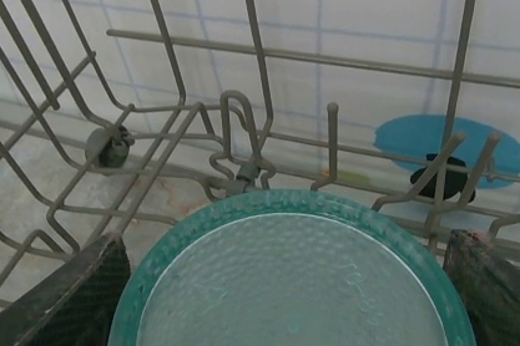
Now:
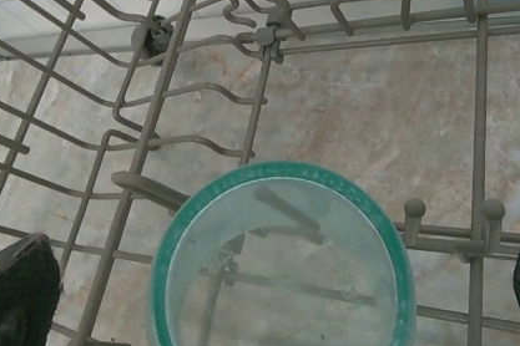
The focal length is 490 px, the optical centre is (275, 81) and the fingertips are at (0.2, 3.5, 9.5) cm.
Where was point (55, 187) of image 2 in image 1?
out of view
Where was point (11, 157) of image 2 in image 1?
out of view
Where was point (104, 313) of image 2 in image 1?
out of view
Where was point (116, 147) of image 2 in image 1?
[37, 251]
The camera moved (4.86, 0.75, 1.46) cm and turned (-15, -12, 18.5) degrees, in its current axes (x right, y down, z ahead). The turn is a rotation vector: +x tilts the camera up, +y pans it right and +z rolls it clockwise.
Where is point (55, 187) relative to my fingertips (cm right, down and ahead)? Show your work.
Match in image 1: out of view, so can't triangulate
Estimated depth ~ 28.0 cm
Right of the camera = (x - centre x) * depth / focal length = (55 - 275) * 28.0 / 490 = -12.6 cm
Down from the camera = (y - centre y) * depth / focal length = (187 - 81) * 28.0 / 490 = 6.1 cm
From the fingertips = (right, down, depth) - fingertips = (-12.6, 6.1, 28.0) - (0.2, 3.5, 9.5) = (-12.8, 2.6, 18.5) cm
Between the fingers? no
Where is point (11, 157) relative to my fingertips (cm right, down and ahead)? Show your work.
Match in image 1: out of view, so can't triangulate
Estimated depth ~ 25.8 cm
Right of the camera = (x - centre x) * depth / focal length = (11 - 275) * 25.8 / 490 = -13.9 cm
Down from the camera = (y - centre y) * depth / focal length = (157 - 81) * 25.8 / 490 = 4.0 cm
From the fingertips = (right, down, depth) - fingertips = (-13.9, 4.0, 25.8) - (0.2, 3.5, 9.5) = (-14.1, 0.5, 16.3) cm
Between the fingers? no
